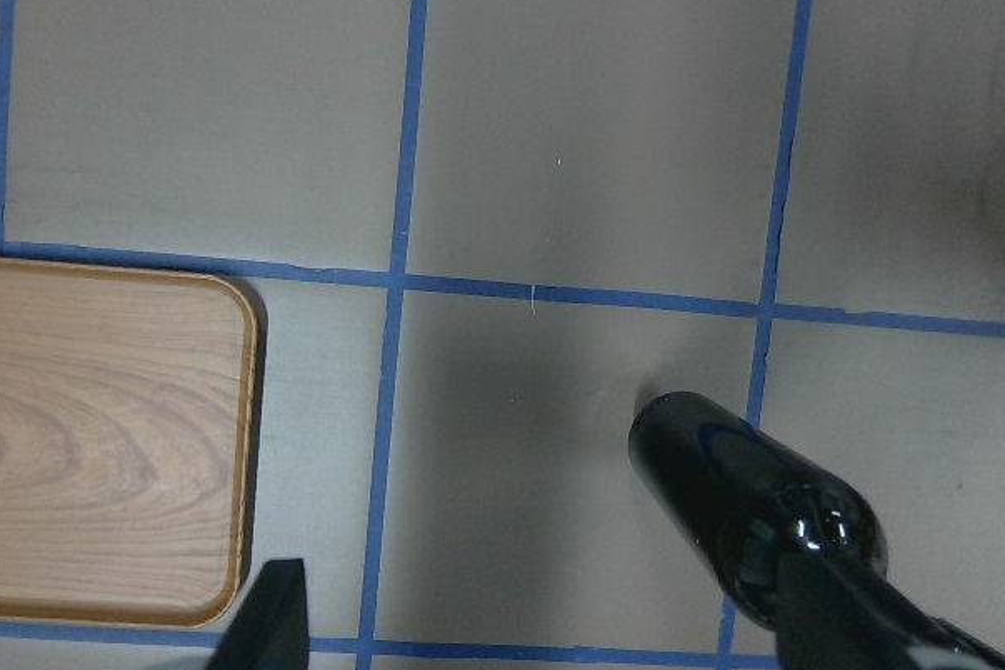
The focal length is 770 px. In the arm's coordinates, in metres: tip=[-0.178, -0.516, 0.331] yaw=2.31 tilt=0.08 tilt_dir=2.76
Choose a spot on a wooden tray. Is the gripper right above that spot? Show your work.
Wooden tray: at (95, 385)
Going straight down, the gripper lands at: (457, 351)
Offset right in the image ≈ -0.224 m
Offset up in the image ≈ -0.017 m
Image right, in the arm's axes = (cos(yaw), sin(yaw)) = (cos(2.31), sin(2.31)) = (-0.674, 0.739)
Image up, in the arm's axes = (-sin(yaw), cos(yaw)) = (-0.739, -0.674)
Move = offset right × image right + offset up × image up = -0.224 × (-0.674, 0.739) + (-0.017) × (-0.739, -0.674) = (0.164, -0.154) m
Goal = tip + move = (-0.178, -0.516) + (0.164, -0.154) = (-0.014, -0.670) m
Distance to move = √(0.164² + (-0.154)²) = 0.225 m
Lined up (within 0.02 m)? 0.225 ≥ 0.02, so no
